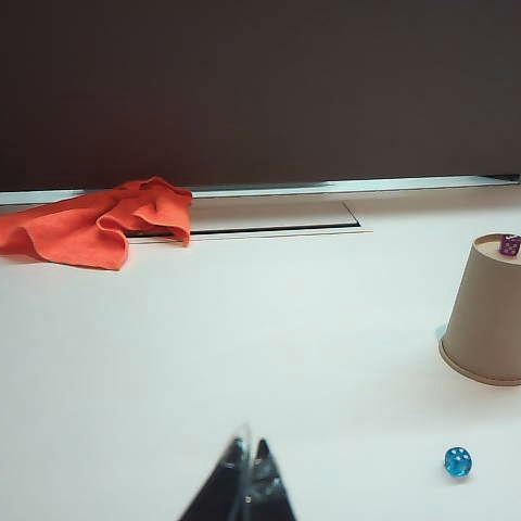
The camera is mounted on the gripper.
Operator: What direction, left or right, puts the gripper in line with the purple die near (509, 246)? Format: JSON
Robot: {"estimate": "right"}
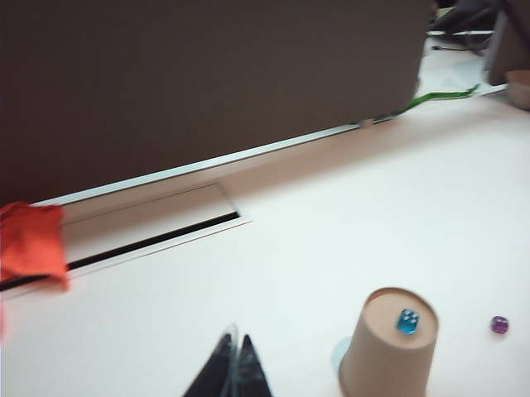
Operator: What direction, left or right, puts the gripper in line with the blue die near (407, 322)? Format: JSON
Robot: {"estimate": "right"}
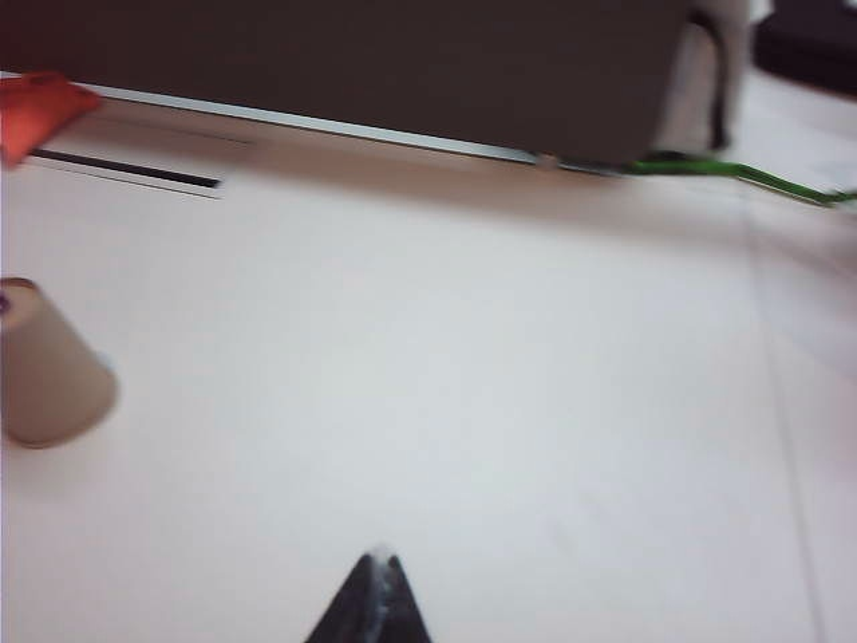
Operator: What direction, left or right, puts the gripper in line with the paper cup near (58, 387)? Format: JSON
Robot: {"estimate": "left"}
